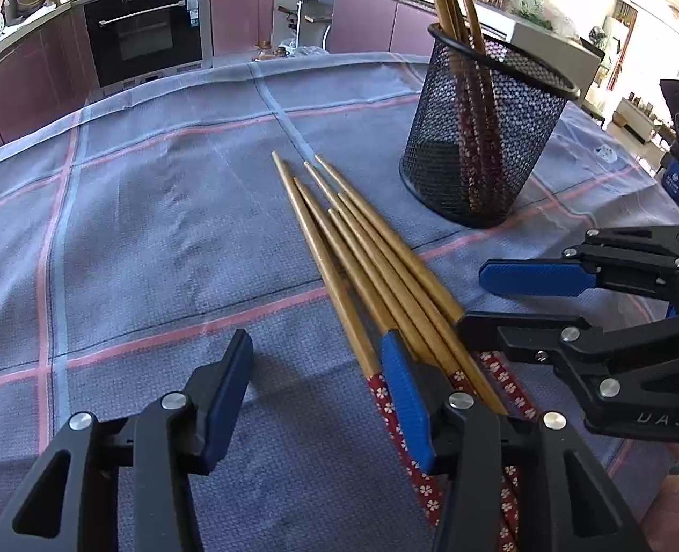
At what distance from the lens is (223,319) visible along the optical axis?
0.428ft

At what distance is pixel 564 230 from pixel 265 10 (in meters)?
2.287

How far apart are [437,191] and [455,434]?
0.462 feet

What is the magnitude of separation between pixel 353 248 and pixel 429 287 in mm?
40

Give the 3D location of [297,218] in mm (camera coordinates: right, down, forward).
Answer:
(-22, -29, 168)

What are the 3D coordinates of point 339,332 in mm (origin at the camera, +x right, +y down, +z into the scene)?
(0, 23, 135)

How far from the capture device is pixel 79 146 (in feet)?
0.596

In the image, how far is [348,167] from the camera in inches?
7.85

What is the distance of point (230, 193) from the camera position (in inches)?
6.78

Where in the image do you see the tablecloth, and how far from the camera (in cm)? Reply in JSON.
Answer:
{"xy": [125, 230], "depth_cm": 14.7}

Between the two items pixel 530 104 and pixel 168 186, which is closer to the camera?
pixel 530 104

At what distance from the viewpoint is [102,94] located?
1546 mm

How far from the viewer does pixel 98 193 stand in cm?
15.7

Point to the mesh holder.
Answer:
(484,144)

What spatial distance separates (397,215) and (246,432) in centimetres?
13.4

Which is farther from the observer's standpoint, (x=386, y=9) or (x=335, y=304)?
(x=386, y=9)

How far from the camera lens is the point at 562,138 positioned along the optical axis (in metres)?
0.289

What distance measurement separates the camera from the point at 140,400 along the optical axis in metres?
0.104

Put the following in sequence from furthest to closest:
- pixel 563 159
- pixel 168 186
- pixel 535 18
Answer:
1. pixel 535 18
2. pixel 563 159
3. pixel 168 186
